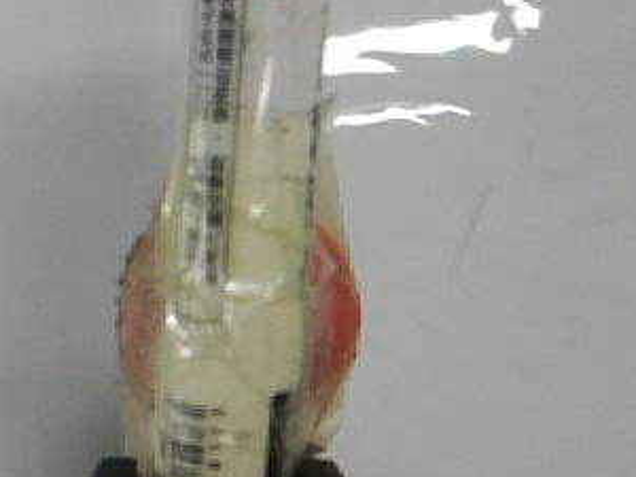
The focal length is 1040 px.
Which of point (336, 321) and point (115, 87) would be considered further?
point (115, 87)

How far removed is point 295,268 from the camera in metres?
0.106

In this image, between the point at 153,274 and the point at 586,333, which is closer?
the point at 153,274

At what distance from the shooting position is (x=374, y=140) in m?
0.177

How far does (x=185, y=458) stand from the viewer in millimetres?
105

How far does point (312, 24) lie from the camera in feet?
0.348

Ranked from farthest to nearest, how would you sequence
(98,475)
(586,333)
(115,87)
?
(586,333) → (115,87) → (98,475)

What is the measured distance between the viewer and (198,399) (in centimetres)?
10.5

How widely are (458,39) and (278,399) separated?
3.60 inches

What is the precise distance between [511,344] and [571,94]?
0.044m

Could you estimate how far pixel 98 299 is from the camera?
17.1 cm

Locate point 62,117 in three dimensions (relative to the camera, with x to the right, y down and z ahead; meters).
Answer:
(-0.042, -0.020, 0.167)

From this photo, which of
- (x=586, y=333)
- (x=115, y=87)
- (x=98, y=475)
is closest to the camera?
(x=98, y=475)

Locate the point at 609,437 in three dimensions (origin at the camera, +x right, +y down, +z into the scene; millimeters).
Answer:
(51, 35, 191)

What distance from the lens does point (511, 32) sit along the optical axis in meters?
0.180

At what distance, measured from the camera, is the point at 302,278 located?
4.20 inches

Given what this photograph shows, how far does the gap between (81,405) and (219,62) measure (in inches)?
3.42

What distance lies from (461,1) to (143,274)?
0.091 meters

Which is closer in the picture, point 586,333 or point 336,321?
point 336,321

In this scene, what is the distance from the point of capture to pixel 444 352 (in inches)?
7.24

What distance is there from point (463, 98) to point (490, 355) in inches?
1.76

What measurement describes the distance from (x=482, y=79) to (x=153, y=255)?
0.291 feet

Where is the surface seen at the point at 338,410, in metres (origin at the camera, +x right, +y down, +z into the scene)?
(0.003, 0.030, 0.181)
